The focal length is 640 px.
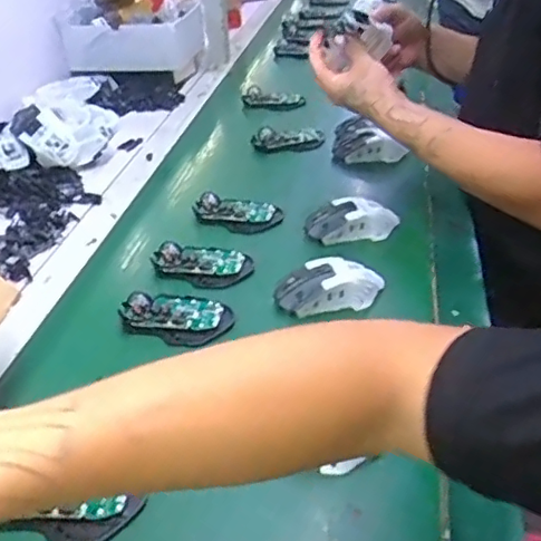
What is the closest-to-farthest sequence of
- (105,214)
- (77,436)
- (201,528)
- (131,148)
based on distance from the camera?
(77,436) → (201,528) → (105,214) → (131,148)

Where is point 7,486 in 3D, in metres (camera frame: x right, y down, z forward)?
(-0.116, 0.096, 0.284)

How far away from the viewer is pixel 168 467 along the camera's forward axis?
30.8 centimetres

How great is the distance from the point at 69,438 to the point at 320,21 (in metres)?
1.46

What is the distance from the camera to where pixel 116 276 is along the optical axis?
74.2 centimetres

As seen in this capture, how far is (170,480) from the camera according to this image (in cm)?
31.2

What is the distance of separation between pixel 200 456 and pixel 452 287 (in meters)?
0.54

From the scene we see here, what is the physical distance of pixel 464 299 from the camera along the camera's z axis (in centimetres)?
77.9

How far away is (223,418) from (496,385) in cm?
12.5

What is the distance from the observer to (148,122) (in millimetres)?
1132

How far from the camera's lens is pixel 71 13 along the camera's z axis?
1211 millimetres

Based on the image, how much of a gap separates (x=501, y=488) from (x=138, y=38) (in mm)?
1115

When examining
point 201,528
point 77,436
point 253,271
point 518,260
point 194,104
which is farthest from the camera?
point 194,104

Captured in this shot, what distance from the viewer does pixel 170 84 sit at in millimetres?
1270

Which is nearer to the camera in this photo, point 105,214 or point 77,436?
point 77,436

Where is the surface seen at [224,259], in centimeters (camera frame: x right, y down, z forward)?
(-5.3, -1.3, 74.0)

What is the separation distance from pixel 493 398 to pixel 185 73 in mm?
1159

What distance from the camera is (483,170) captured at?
68.5 cm

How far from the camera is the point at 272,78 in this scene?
1.42 metres

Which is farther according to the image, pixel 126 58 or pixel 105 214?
pixel 126 58

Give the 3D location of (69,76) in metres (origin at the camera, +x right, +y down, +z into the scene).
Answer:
(-0.400, -0.387, 1.266)

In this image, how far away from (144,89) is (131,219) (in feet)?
1.71

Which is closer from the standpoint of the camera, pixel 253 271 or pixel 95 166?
pixel 253 271
